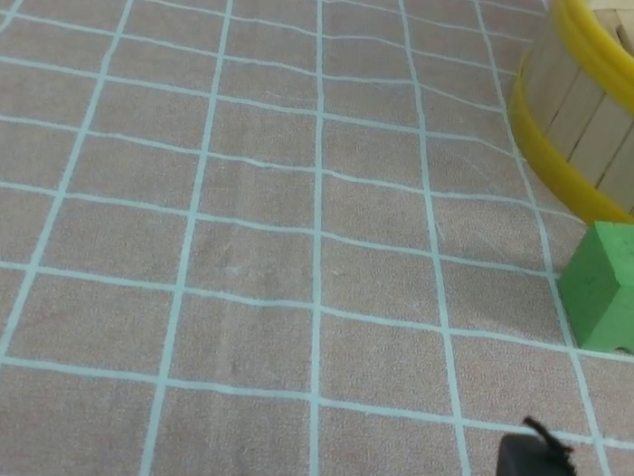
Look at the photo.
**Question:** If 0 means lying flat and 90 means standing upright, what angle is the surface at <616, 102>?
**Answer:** Roughly 76 deg.

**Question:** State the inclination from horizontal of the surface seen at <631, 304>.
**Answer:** Roughly 84 deg.

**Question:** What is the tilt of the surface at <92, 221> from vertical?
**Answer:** Roughly 90 deg.

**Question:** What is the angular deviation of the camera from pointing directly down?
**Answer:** Roughly 50 deg.

